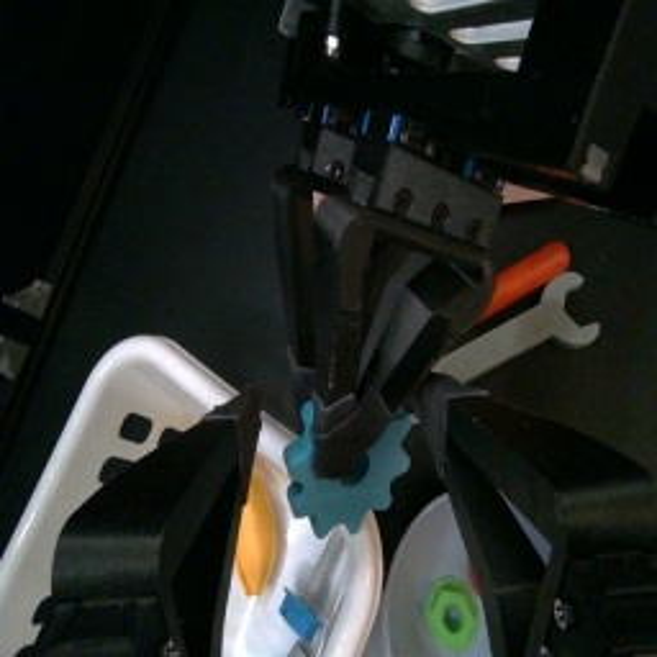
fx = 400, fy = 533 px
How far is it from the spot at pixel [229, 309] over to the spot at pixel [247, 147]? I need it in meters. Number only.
0.126

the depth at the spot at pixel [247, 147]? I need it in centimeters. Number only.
39.7

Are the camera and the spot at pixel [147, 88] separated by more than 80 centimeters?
No

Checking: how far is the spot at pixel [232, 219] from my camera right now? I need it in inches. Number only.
15.1

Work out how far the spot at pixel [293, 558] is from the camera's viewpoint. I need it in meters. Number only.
0.302

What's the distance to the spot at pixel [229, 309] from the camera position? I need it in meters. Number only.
0.363

